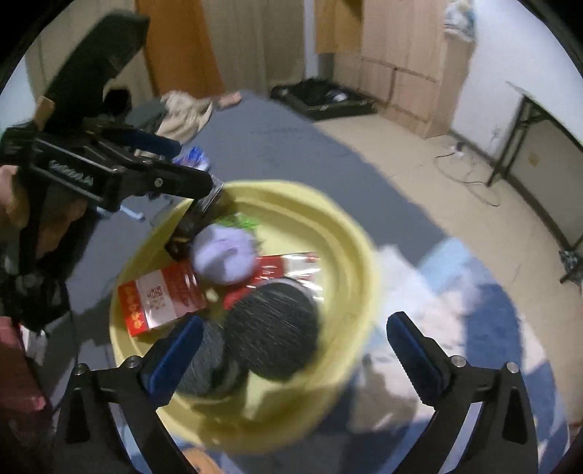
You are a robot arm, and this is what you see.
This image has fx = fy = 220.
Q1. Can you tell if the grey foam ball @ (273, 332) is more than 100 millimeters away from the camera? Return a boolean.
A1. true

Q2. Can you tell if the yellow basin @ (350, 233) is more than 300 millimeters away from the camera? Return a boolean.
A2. false

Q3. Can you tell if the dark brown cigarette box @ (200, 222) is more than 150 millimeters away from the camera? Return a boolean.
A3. true

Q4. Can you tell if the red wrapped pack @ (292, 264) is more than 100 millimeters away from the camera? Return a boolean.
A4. true

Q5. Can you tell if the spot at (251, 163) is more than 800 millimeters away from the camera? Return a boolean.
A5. false

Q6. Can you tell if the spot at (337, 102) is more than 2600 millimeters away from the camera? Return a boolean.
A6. false

